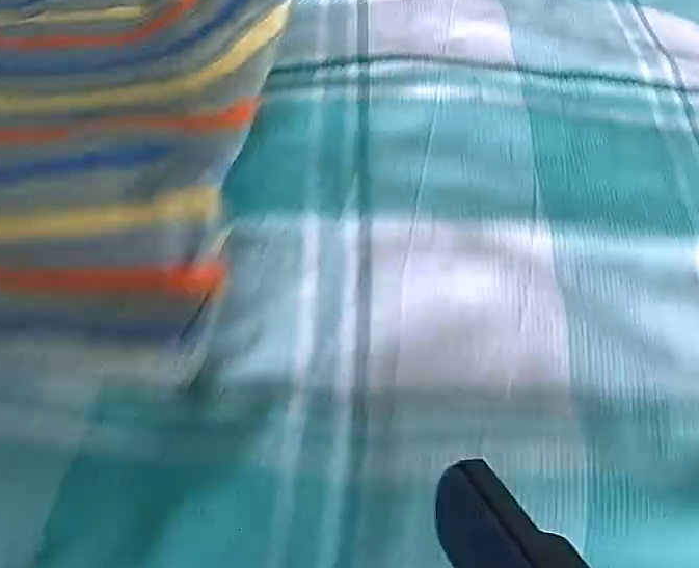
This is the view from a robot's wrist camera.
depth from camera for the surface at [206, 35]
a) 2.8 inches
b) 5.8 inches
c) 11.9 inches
c
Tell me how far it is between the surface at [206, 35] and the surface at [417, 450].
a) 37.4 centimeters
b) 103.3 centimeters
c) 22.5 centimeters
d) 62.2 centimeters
c
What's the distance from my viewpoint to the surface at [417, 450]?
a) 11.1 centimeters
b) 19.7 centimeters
b
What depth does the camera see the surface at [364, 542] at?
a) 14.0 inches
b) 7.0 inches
b
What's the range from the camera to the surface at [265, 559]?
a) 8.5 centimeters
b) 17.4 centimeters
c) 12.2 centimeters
b
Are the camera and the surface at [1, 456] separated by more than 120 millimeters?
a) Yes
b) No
a
